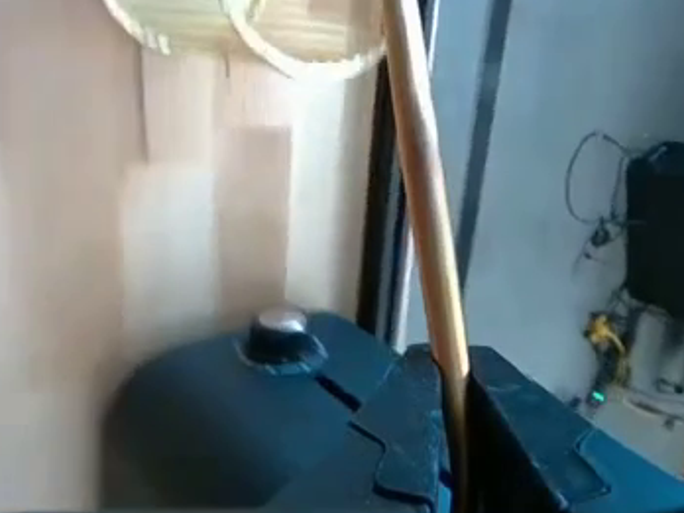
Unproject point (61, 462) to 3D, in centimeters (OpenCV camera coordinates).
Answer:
(-12.6, 9.4, 30.0)

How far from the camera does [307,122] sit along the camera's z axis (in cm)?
33.0

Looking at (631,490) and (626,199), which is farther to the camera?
(626,199)

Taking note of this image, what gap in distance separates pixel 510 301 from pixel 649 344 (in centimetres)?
117.3

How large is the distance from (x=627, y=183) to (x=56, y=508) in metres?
2.259

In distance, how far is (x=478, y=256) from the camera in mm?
1805

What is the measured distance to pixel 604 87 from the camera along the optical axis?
195.1 centimetres

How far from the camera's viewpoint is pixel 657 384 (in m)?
2.912

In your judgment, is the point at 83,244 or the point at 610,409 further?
the point at 610,409

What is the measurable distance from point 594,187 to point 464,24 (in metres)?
0.854

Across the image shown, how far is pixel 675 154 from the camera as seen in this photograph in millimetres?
2172

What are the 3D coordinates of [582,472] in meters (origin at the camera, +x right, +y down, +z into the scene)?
(0.025, 0.022, 0.063)

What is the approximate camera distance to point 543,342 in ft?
7.093

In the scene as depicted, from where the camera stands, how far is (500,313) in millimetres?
1948

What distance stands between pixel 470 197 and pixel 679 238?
93.6cm

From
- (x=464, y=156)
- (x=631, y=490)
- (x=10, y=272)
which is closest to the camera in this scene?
(x=631, y=490)

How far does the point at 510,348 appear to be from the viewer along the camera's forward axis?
203.8cm

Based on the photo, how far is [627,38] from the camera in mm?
1958

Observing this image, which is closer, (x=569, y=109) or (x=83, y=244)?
(x=83, y=244)

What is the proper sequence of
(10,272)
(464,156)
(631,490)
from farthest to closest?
(464,156) > (10,272) > (631,490)

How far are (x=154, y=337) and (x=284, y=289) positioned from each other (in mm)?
72

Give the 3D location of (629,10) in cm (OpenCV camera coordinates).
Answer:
(89.8, -76.6, 192.4)

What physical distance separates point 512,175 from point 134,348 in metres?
1.618
